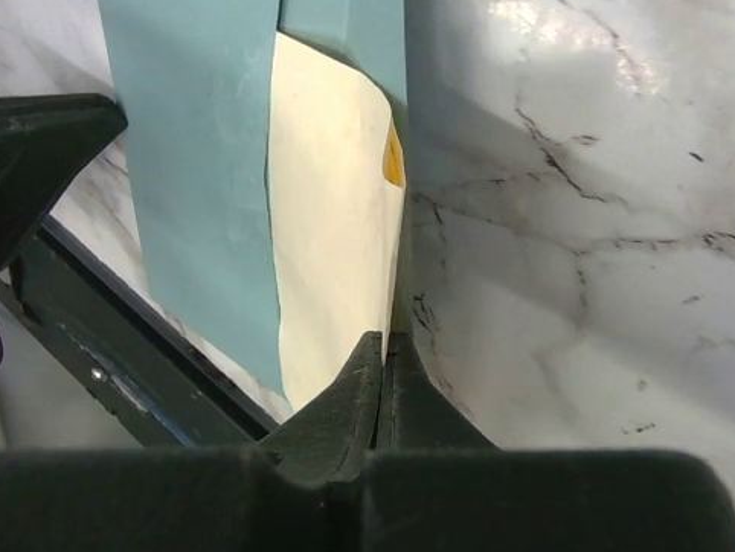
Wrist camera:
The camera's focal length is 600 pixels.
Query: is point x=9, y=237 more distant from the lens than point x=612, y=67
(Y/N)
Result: Y.
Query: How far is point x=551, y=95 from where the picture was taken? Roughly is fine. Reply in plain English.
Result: The camera is 13cm from point x=551, y=95.
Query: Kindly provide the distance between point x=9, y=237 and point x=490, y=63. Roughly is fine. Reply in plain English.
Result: I'd say 20cm.
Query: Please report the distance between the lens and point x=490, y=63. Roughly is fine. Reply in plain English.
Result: Looks like 13cm.
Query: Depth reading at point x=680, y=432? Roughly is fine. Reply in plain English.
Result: Approximately 15cm.
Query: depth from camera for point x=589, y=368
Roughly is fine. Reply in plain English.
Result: Depth: 15cm.
